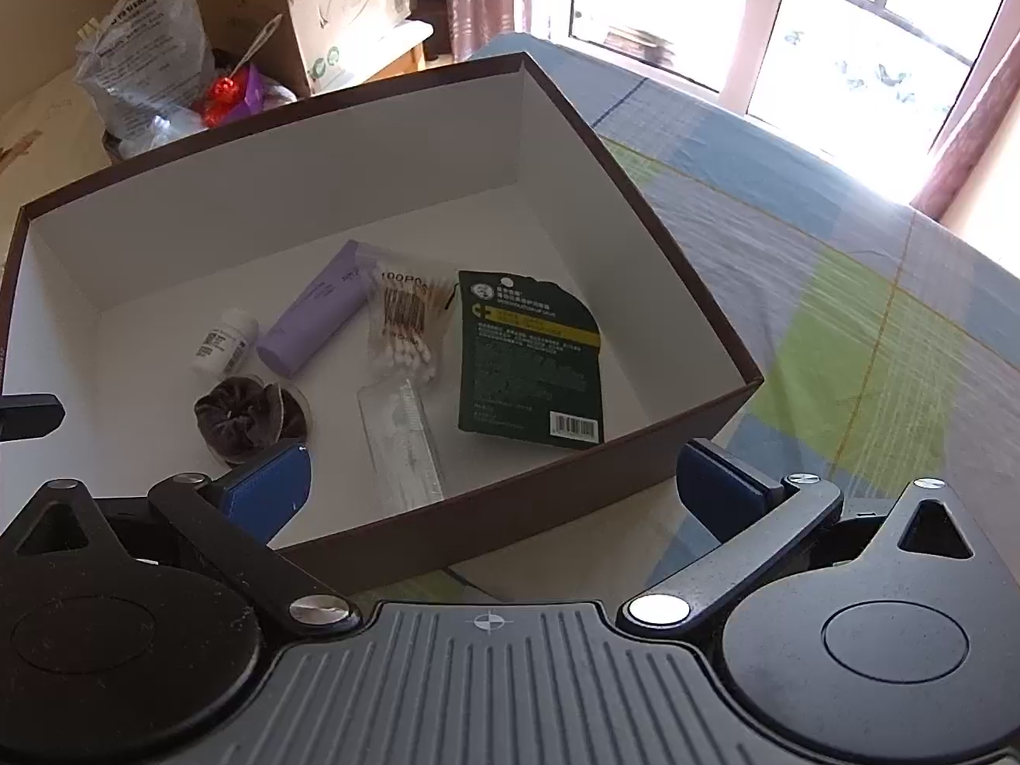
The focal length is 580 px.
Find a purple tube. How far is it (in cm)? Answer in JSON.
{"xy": [336, 294], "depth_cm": 35.6}
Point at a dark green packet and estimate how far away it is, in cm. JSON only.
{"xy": [530, 381], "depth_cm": 31.5}
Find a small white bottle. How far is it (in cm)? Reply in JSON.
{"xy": [225, 346], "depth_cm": 32.7}
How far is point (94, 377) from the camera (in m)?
0.330
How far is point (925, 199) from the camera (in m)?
1.102
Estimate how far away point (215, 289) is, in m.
0.378
